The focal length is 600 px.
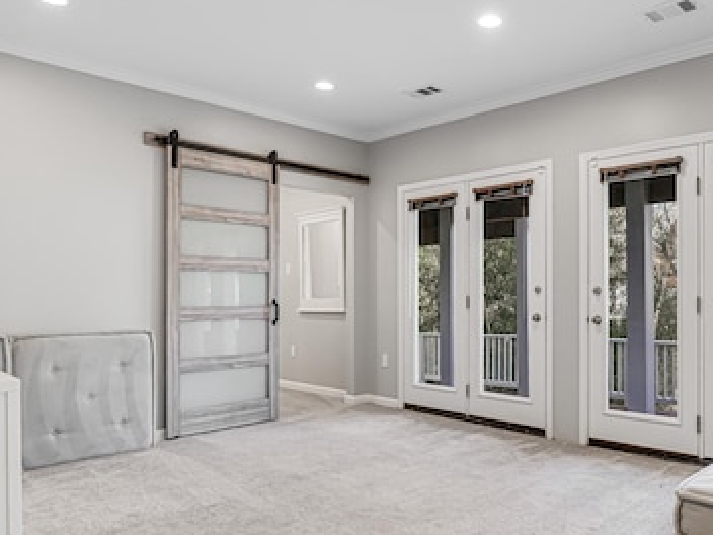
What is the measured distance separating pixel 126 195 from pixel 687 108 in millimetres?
4030

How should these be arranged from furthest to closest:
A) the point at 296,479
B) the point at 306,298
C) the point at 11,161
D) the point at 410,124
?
the point at 306,298, the point at 410,124, the point at 11,161, the point at 296,479

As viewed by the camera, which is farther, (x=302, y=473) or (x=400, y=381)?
(x=400, y=381)

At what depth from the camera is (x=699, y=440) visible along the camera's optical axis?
11.5 feet

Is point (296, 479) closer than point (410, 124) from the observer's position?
Yes

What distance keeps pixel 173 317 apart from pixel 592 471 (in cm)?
330

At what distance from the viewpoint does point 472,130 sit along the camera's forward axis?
17.0 feet

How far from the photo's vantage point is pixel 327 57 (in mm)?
4379

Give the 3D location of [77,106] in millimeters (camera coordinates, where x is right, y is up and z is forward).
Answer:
(-1877, 1103, 4727)

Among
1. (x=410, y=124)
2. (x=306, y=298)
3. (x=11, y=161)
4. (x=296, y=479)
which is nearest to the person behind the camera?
(x=296, y=479)

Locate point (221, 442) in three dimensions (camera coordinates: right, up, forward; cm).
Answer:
(-96, -132, 467)

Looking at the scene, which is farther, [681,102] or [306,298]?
[306,298]

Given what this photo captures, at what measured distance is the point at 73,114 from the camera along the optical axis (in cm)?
471

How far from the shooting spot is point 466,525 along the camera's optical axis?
2.75 meters

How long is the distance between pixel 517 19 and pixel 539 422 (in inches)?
113

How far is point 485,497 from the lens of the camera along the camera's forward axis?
123 inches

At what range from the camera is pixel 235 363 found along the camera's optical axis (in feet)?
17.3

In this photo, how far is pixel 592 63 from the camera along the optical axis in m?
4.07

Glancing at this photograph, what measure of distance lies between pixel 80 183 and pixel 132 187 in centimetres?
34

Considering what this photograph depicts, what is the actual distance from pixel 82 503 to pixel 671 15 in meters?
4.23

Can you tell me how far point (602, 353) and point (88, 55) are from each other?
4106 millimetres

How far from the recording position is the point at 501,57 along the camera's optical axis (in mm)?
4122

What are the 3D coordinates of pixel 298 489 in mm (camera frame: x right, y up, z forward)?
(-306, -1256, 3442)
